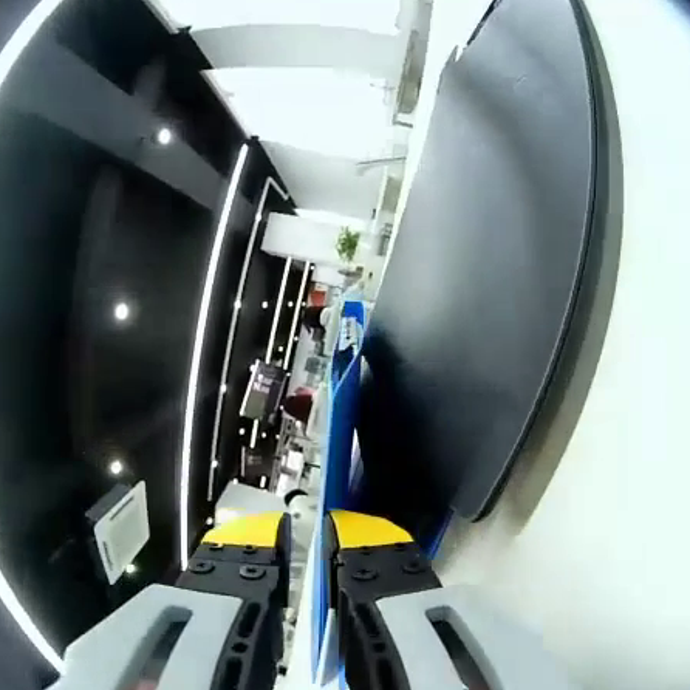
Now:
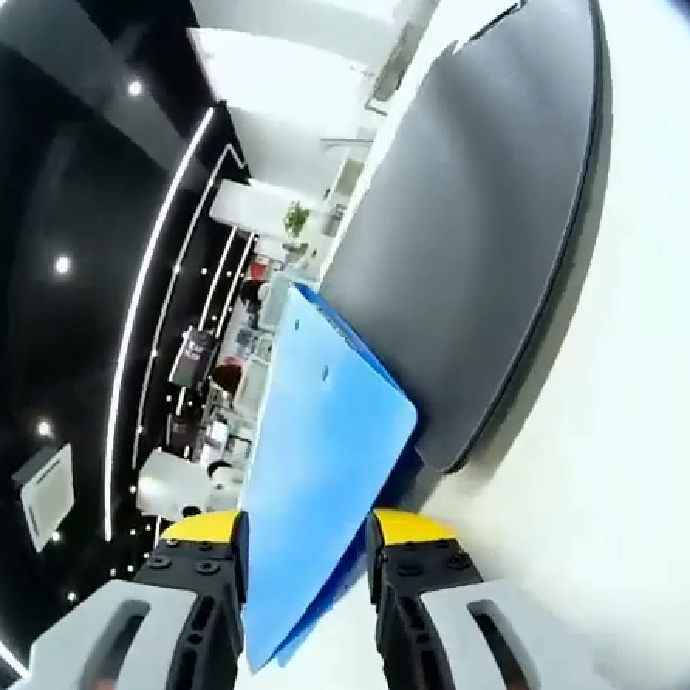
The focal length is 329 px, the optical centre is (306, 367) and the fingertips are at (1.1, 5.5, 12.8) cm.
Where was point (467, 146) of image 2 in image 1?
[492, 150]
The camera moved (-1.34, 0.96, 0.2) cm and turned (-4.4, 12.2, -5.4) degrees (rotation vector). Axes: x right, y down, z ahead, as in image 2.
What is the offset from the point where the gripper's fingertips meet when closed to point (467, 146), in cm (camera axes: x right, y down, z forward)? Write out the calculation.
Same point in image 1: (492, 150)
Lens distortion: too large to triangulate
Depth by eye ≈ 13.9 cm
Right of the camera ≈ 9.2 cm
Down from the camera ≈ -12.6 cm
From the fingertips = (right, down, depth) - fingertips = (9.2, -12.6, 13.9) - (1.1, 5.5, 12.8) = (8.1, -18.1, 1.1) cm
If I closed now, would that point be between the fingertips? no
